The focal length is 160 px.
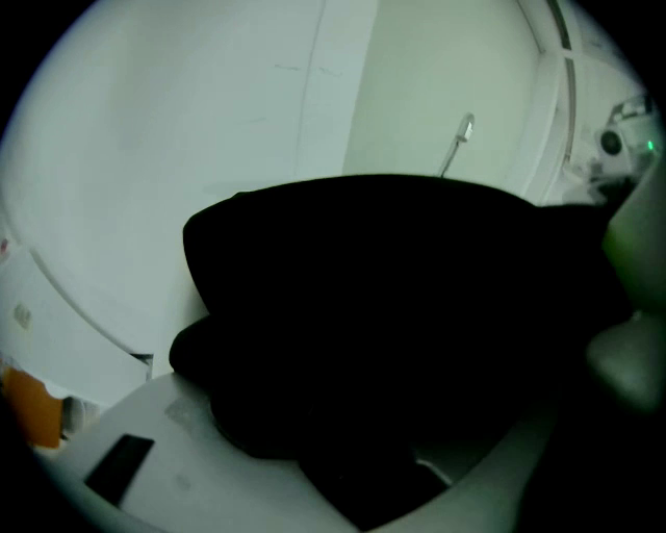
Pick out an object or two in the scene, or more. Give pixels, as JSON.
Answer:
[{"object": "bag", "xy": [394, 324]}]

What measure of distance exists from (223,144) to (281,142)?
0.100m

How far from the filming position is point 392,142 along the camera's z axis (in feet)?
1.352

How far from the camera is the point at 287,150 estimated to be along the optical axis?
0.789 ft

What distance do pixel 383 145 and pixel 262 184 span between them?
1.301 feet

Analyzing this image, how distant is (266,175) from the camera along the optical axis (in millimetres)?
255

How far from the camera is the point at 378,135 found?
1.266 feet

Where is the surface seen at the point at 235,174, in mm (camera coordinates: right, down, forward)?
(-177, -164, 231)

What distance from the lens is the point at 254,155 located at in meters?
0.224

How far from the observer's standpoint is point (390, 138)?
0.402 metres

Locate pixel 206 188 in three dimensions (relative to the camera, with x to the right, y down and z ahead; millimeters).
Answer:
(-232, -139, 221)

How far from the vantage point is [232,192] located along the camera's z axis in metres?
0.243

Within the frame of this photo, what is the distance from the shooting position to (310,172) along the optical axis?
28.4cm
